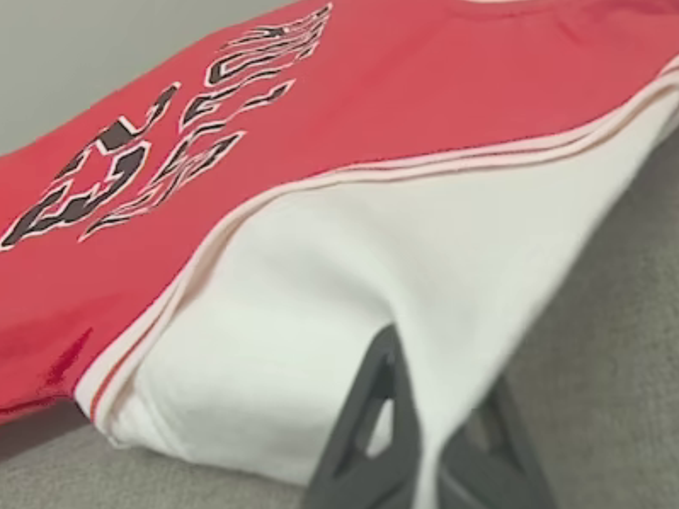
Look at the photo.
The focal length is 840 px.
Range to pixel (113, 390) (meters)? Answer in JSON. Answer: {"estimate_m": 0.187}
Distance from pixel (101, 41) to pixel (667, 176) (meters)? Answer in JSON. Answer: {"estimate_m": 0.637}
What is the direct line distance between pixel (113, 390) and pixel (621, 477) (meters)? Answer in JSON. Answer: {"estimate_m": 0.111}
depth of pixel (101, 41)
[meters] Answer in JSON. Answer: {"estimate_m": 0.719}
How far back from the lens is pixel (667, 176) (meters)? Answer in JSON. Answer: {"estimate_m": 0.161}
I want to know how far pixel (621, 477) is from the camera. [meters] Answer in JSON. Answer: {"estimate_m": 0.125}
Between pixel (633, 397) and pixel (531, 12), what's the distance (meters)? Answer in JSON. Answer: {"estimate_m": 0.129}
